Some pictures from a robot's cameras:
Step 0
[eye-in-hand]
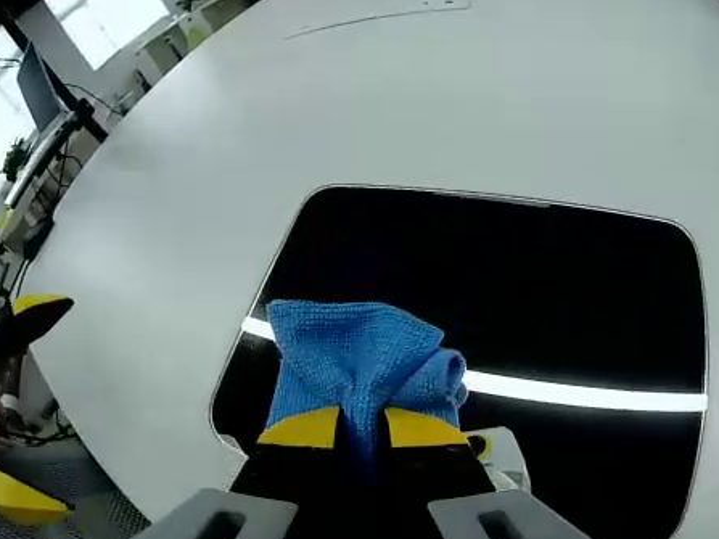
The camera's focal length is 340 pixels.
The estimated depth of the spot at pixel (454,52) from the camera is 262 millimeters.
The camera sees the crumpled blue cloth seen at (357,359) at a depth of 108 millimeters.
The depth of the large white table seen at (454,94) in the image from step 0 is 227 millimeters.
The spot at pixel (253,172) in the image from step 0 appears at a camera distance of 249 millimeters.
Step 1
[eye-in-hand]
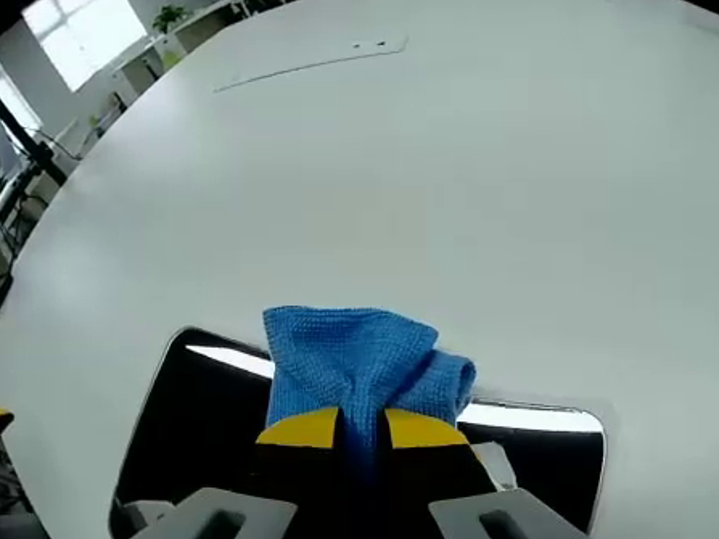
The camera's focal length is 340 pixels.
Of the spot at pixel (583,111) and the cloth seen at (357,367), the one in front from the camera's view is the cloth seen at (357,367).
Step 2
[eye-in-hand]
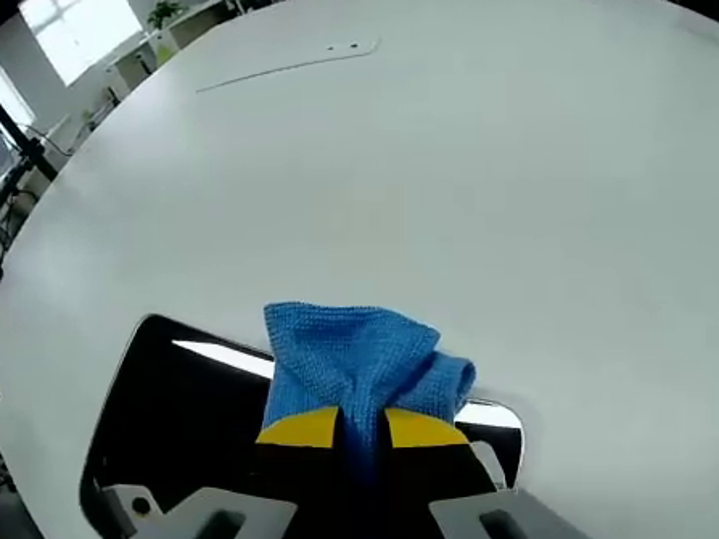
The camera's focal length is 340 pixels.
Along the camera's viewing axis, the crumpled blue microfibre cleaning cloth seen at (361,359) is 110 millimeters out.
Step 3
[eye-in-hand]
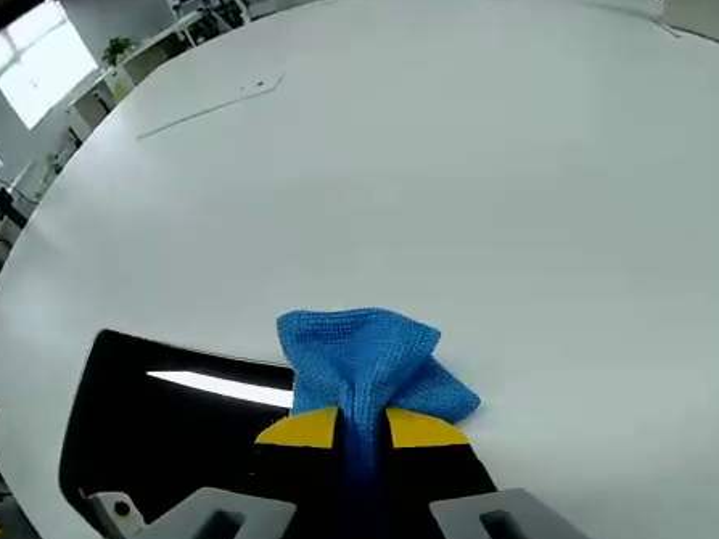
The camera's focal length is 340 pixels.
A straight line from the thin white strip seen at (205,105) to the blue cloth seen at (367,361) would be 487 millimeters long.
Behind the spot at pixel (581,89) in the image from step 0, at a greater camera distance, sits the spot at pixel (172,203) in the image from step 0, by 78 millimeters.
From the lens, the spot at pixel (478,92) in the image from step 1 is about 240 millimeters away.
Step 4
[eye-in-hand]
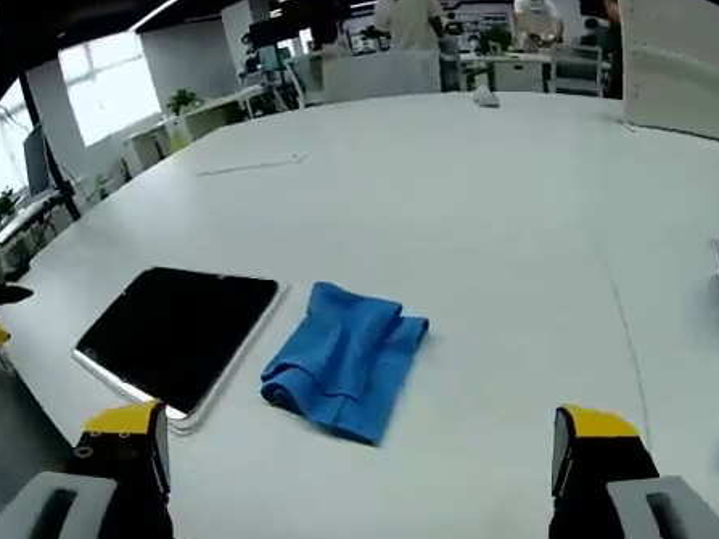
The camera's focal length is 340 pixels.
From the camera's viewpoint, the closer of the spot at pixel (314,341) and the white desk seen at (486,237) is the spot at pixel (314,341).
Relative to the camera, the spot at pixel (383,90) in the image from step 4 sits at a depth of 1118 millimeters.
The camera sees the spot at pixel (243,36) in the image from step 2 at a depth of 567 millimeters.
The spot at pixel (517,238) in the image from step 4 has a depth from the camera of 306 millimeters.
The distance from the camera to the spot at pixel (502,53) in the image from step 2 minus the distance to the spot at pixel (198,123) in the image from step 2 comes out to -69 millimeters.
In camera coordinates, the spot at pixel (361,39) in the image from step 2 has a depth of 359 millimeters.
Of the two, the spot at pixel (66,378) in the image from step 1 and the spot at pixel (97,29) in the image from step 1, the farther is the spot at pixel (97,29) in the image from step 1.
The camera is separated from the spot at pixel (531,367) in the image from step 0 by 119 millimeters.
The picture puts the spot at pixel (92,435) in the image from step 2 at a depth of 149 millimeters.
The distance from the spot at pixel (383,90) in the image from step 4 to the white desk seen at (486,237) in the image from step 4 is 1016 millimeters.
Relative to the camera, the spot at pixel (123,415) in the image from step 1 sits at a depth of 164 millimeters.
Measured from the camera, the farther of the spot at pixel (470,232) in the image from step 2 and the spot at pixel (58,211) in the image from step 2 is the spot at pixel (58,211) in the image from step 2.
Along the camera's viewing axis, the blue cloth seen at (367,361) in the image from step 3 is 109 millimeters out.
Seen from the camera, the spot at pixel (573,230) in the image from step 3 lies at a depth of 173 millimeters.
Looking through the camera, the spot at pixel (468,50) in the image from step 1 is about 290 millimeters away.
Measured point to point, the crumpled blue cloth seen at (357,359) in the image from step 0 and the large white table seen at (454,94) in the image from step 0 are 215 millimeters apart.
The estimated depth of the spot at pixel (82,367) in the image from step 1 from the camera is 197 millimeters.
